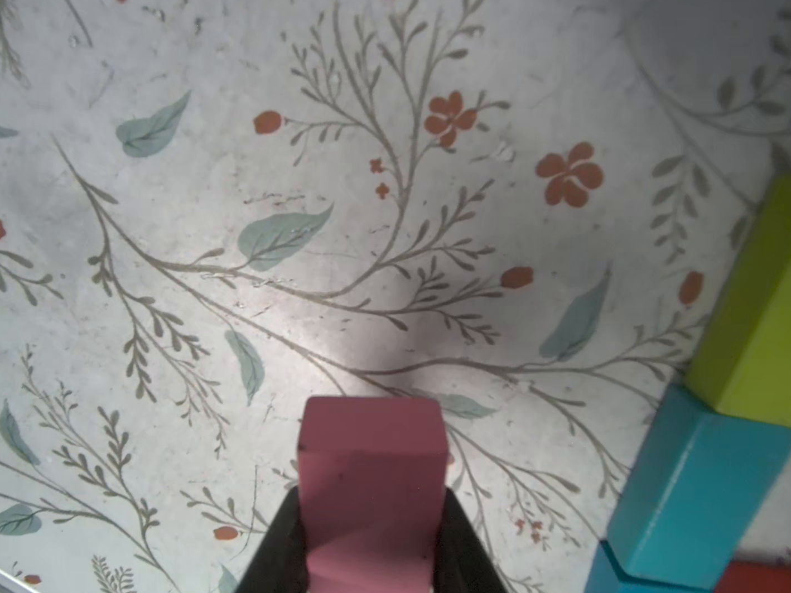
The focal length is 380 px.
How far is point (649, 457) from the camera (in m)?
0.12
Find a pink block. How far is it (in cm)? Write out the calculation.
Pixel: (371, 444)
Edges: (300, 516), (440, 516)
Apparent span = 440 − 300 = 140 px
Physical span ≈ 3.0 cm
Depth = focal length × physical span ÷ apparent span = 380 × 3.0 ÷ 140 = 8.1 cm
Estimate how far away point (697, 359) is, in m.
0.11
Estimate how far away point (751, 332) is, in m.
0.10
